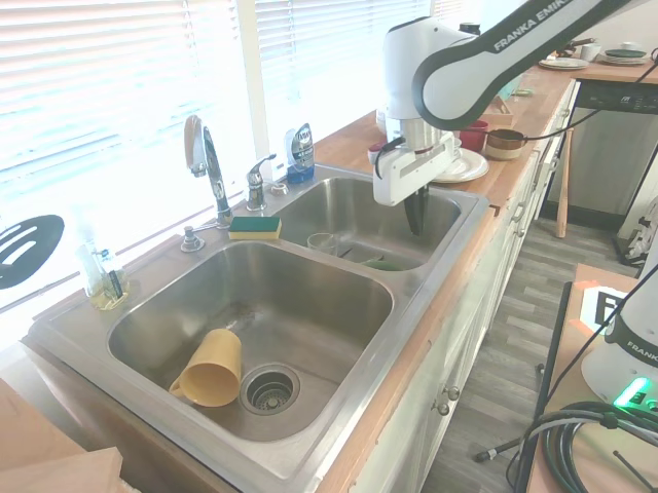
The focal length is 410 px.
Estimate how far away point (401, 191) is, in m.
0.66
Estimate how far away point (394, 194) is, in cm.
65.0
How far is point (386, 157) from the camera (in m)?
0.63
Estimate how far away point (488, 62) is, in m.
0.47
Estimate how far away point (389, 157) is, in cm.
63.2
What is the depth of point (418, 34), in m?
0.57
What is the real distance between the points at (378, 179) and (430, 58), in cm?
19.4
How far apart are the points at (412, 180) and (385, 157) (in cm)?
7.6
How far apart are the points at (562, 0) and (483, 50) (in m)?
0.09
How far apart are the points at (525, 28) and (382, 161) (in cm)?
25.3
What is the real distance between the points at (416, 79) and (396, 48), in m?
0.10
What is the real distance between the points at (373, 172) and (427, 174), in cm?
11.8
